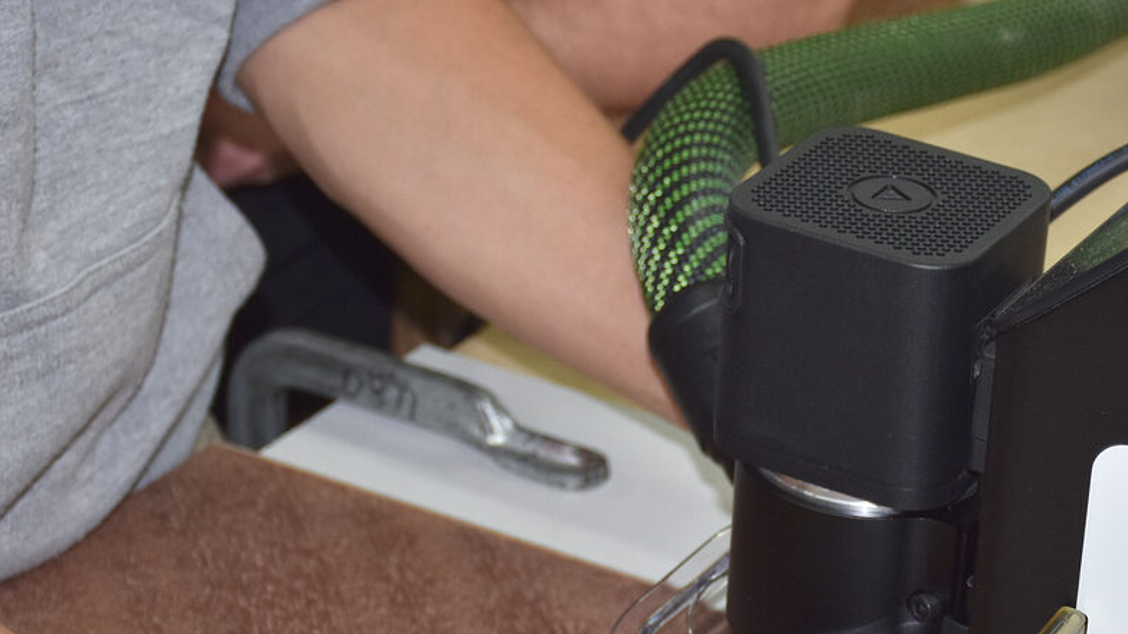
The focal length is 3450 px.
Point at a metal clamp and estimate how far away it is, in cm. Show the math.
Position in the image: (394, 398)
Opposite edges: (235, 363), (602, 460)
Size in the image = sqrt((602 - 235)**2 + (460 - 363)**2) = 380 px
Physical size ~ 16.0 cm
Depth = focal length * physical size / size in the image = 3450 * 16.0 / 380 = 145.3 cm
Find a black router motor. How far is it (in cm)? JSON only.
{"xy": [862, 414], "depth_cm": 105.2}
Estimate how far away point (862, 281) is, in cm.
103.4
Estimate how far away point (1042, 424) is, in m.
1.041
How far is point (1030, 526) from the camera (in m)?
1.056
